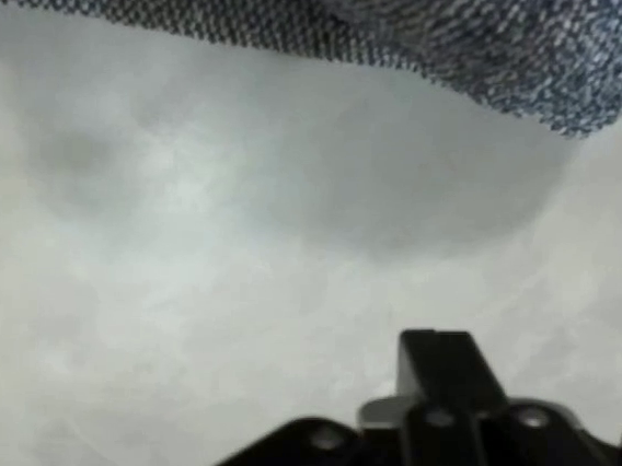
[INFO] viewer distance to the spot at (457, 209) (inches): 12
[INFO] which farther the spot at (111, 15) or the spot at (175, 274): spot at (175, 274)
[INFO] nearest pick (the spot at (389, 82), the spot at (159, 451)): spot at (389, 82)
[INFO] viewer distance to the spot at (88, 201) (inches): 10
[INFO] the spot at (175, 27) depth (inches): 9
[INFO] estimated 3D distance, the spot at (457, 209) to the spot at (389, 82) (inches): 2
